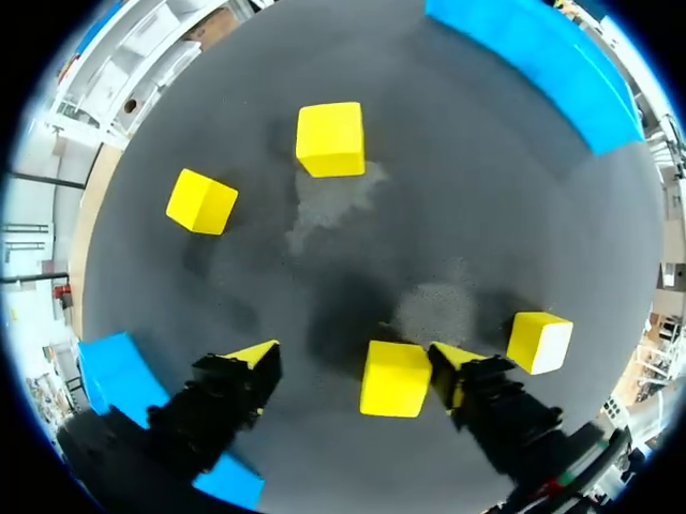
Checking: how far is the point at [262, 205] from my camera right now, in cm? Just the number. 12.5
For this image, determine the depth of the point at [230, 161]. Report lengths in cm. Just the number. 12.6
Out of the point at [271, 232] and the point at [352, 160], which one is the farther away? point at [271, 232]
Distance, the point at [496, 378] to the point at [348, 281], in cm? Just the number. 8.8
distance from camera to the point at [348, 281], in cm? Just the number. 12.2
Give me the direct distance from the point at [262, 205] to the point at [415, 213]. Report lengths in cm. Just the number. 8.9
